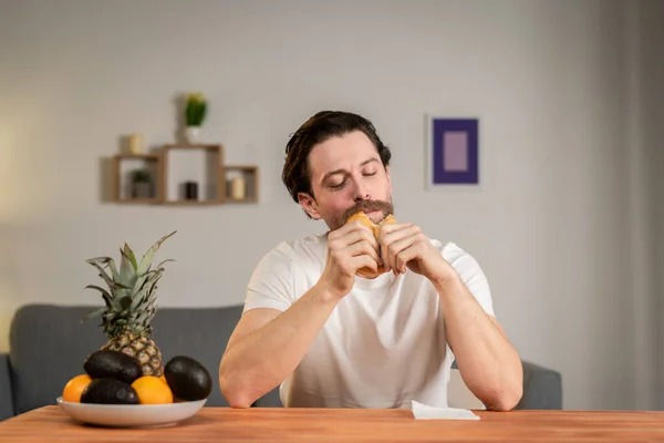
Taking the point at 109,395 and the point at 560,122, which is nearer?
the point at 109,395

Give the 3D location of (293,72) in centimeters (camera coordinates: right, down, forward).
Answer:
(-20, -80, 416)

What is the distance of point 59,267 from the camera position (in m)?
4.12

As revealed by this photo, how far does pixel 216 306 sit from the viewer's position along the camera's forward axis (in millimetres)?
4137

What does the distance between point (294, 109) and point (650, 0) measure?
78.6 inches

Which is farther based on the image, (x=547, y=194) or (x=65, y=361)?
(x=547, y=194)

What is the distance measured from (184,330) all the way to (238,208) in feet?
2.81

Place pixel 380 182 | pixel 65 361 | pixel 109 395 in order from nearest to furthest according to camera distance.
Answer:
pixel 109 395, pixel 380 182, pixel 65 361

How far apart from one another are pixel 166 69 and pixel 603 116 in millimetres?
2354

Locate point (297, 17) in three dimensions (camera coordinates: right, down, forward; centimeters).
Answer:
(-19, -110, 417)

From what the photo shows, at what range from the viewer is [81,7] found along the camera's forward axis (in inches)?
164

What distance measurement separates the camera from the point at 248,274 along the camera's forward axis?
4.11m

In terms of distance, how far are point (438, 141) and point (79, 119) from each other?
1924 mm

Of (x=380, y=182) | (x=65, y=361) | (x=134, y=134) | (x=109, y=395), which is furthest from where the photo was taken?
(x=134, y=134)

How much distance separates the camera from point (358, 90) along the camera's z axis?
4164 mm

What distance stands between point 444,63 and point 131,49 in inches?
66.2

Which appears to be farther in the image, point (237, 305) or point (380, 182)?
point (237, 305)

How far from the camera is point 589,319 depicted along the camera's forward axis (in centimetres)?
412

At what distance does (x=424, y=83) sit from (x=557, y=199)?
94 cm

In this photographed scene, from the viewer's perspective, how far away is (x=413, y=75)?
4168 millimetres

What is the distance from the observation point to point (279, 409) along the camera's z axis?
149 cm

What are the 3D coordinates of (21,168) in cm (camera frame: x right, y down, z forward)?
(-166, -28, 414)

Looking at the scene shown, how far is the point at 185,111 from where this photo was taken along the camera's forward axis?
414 cm
